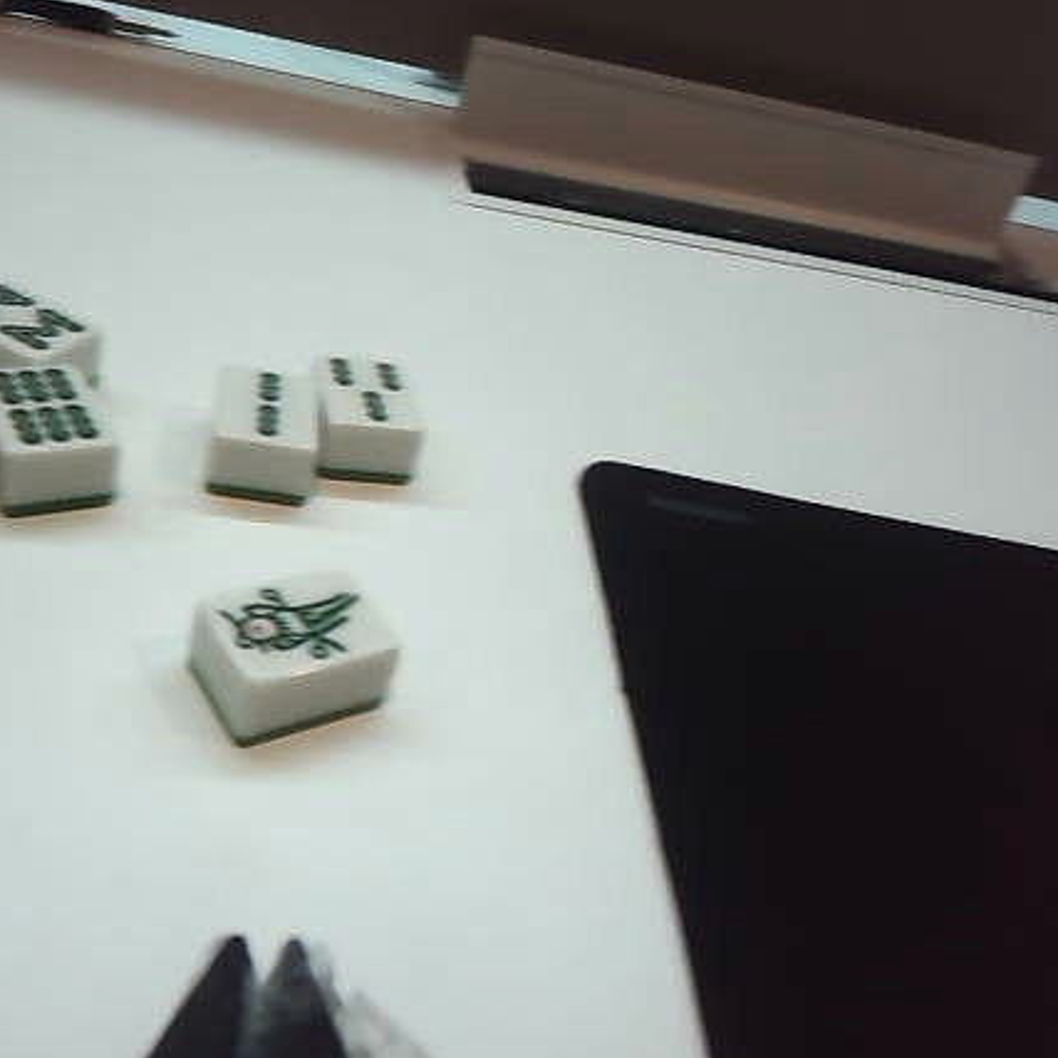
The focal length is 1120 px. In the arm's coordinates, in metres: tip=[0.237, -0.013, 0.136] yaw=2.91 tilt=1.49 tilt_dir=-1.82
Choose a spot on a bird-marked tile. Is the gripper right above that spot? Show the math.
Bird-marked tile: pixel (291, 652)
Where the gripper would land: below the image
Offset right in the image ≈ 0.004 m
Offset up in the image ≈ 0.149 m
Image right, in the arm's axes = (cos(yaw), sin(yaw)) = (cos(2.91), sin(2.91)) = (-0.973, 0.230)
Image up, in the arm's axes = (-sin(yaw), cos(yaw)) = (-0.230, -0.973)
Move = offset right × image right + offset up × image up = 0.004 × (-0.973, 0.230) + 0.149 × (-0.230, -0.973) = (-0.038, -0.144) m
New position = tip + move = (0.237, -0.013) + (-0.038, -0.144) = (0.199, -0.157) m
Length of the move = √((-0.038)² + (-0.144)²) = 0.149 m
Lined up (within 0.02 m)? 0.149 ≥ 0.02, so no
